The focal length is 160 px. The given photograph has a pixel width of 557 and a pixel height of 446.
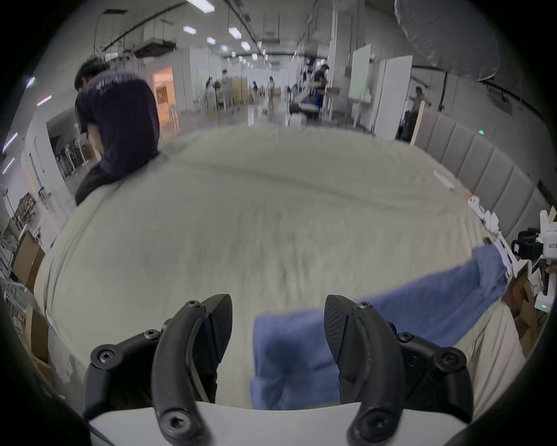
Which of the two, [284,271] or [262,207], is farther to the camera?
[262,207]

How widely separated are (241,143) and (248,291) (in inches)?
23.39

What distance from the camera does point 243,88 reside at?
15.750 ft

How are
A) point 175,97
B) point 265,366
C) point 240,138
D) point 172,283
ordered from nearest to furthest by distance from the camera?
point 265,366, point 172,283, point 240,138, point 175,97

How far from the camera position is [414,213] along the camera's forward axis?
34.4 centimetres

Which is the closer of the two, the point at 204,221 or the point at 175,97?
the point at 204,221

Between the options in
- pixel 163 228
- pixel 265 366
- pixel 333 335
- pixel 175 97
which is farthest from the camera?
pixel 175 97

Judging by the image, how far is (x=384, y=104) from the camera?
226.3 cm

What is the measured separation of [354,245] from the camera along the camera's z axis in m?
0.268

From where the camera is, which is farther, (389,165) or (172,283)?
(389,165)

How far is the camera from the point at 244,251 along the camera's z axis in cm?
25.2

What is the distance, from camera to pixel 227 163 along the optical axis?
470mm

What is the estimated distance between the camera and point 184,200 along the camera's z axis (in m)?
0.341

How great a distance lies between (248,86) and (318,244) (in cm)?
700.2

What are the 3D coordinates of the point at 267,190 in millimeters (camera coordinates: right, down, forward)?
(-27, -76, 371)

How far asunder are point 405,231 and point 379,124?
11.814 feet

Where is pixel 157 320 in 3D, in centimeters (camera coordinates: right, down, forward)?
(-16.4, 13.1, 15.8)

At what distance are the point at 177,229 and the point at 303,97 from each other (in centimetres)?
412.0

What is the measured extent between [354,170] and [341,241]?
31.8 centimetres

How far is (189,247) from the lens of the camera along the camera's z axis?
251 millimetres

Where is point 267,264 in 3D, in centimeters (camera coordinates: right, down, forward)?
(-1.7, 5.9, 23.8)

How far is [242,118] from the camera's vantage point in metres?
3.573

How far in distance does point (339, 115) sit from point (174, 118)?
556.6 centimetres
